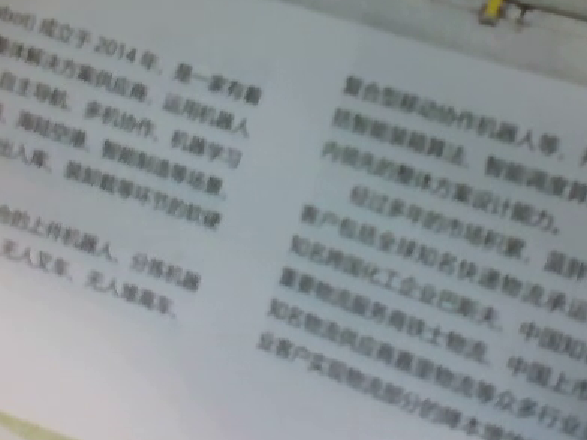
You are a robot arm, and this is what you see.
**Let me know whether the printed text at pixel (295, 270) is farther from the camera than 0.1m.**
yes

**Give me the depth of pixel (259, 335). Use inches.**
5.6in

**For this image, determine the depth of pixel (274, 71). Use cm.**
14.1cm

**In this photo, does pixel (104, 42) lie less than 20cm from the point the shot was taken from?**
yes

